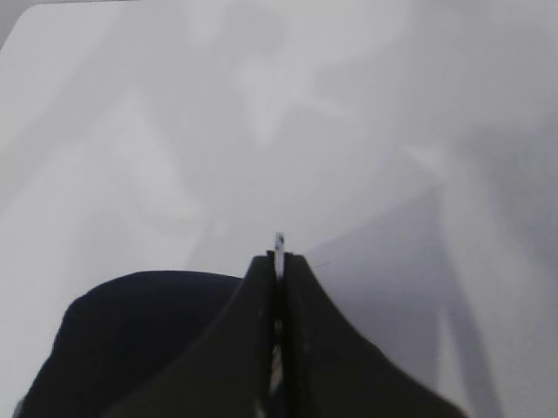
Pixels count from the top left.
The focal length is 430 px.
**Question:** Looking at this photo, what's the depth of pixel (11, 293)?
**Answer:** around 43.5cm

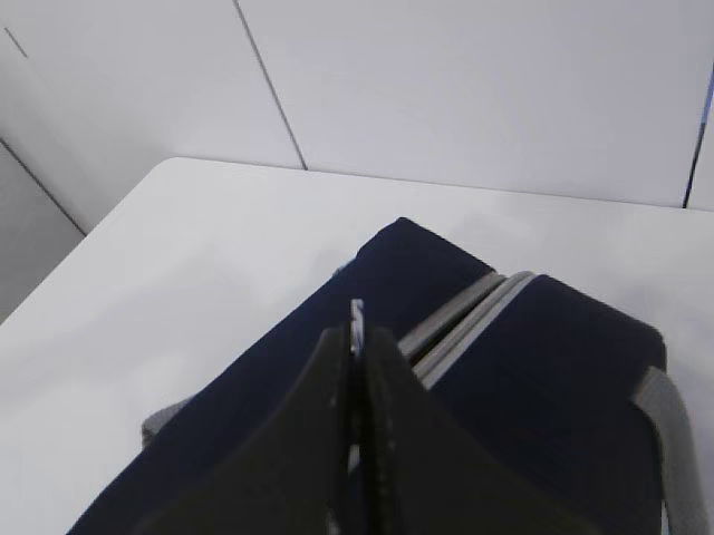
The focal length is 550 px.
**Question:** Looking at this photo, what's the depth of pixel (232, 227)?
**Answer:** around 64.4cm

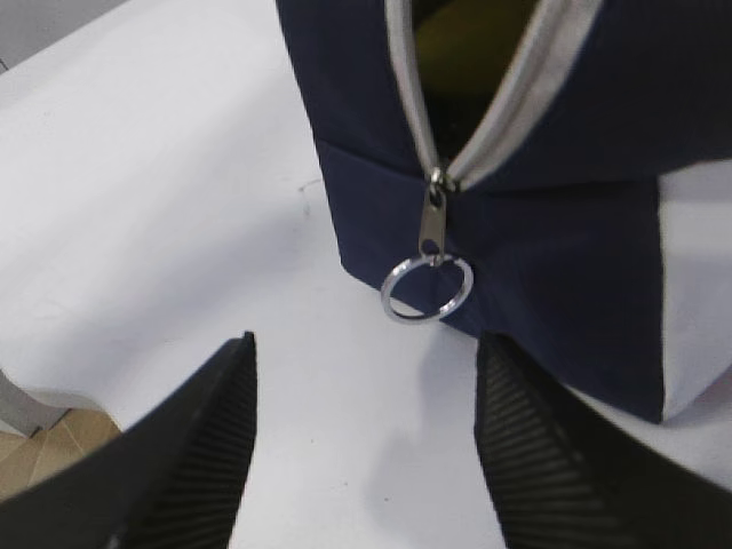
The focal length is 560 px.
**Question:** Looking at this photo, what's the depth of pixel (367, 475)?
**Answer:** around 20.5cm

